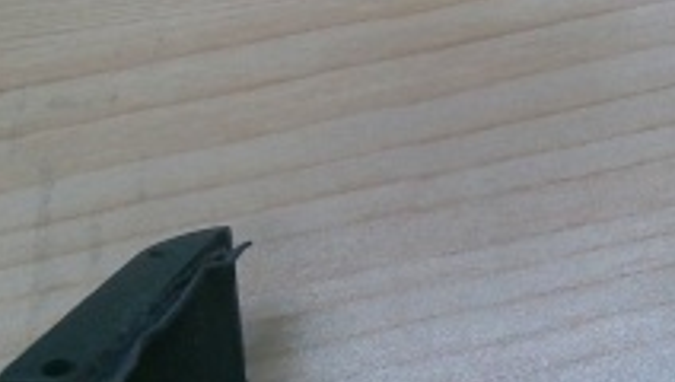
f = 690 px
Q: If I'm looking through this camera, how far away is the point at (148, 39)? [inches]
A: It's roughly 5.7 in from the lens.
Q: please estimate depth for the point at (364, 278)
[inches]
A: Maybe 4.5 in.
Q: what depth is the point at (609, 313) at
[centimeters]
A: It's 10.5 cm away.
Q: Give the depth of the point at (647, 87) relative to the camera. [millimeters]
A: Maybe 123 mm.
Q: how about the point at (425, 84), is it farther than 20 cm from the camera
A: No.
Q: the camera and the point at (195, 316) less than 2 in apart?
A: No.
